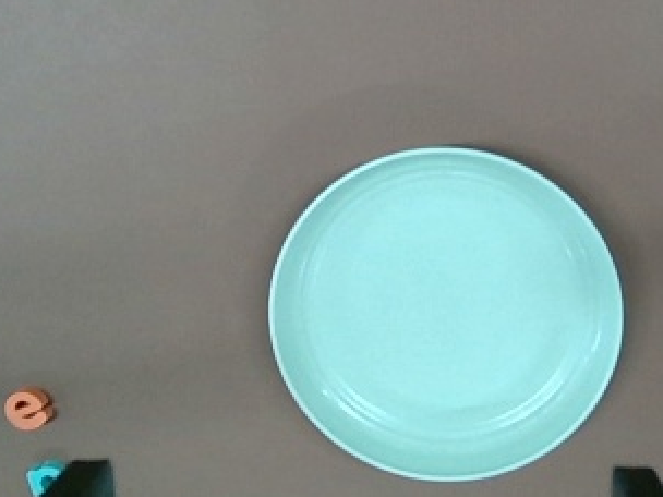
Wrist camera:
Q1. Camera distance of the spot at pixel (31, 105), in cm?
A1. 50.1 centimeters or so.

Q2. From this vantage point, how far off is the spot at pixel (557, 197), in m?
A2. Estimated at 0.443 meters.

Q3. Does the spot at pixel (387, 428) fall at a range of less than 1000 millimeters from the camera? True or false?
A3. True.

